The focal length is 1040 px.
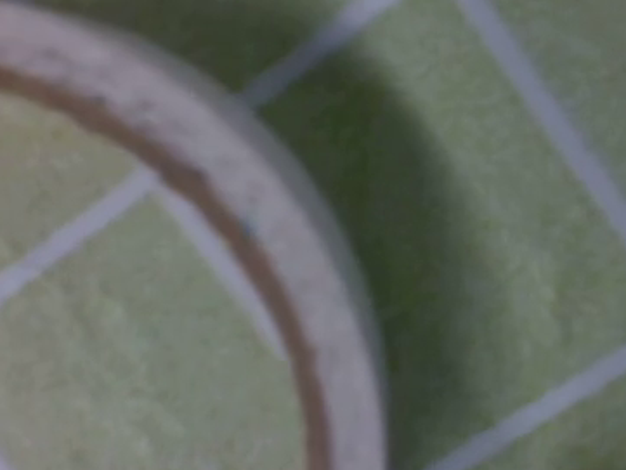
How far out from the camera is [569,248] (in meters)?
0.13

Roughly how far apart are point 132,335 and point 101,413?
0.01 meters

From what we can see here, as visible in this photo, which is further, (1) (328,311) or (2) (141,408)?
(2) (141,408)

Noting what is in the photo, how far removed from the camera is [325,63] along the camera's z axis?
0.414ft

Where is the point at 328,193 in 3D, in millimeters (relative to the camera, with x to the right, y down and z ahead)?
(2, -5, 128)

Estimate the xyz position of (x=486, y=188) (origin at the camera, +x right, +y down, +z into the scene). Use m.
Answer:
(0.021, -0.006, 0.127)

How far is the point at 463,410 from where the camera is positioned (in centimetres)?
13.1

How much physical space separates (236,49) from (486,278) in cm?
4.1

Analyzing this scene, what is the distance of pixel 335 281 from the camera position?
11.3cm

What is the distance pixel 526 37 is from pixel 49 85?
0.05m

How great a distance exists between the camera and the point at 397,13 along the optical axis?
124mm

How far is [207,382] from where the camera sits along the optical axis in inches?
5.26

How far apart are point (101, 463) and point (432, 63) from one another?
67 millimetres

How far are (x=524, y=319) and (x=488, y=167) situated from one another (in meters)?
0.02

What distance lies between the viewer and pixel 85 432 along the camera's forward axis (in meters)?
0.14

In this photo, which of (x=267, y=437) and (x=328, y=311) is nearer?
(x=328, y=311)

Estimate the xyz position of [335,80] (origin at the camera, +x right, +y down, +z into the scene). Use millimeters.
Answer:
(3, -18, 126)

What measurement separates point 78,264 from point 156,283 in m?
0.01

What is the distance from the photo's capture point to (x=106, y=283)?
133mm

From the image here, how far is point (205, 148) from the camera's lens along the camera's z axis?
0.11 meters
